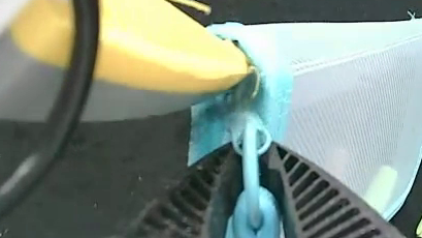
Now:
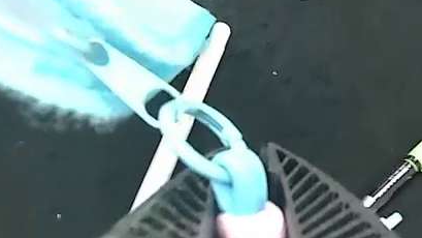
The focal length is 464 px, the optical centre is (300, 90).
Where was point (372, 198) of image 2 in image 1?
out of view
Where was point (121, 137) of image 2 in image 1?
hidden
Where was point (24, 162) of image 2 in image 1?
[103, 218]
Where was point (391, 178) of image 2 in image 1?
out of view
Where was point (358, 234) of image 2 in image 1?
on the gripper
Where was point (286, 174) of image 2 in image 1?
on the gripper
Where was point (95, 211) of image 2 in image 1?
out of view
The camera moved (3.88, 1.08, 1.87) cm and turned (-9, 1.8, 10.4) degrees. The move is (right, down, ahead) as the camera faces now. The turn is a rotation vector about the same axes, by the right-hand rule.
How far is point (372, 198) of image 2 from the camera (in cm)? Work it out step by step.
In image 1: out of view, so can't triangulate
Depth by eye ≈ 27.7 cm
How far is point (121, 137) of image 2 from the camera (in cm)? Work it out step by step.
In image 1: hidden, so can't triangulate
Depth by eye ≈ 25.7 cm
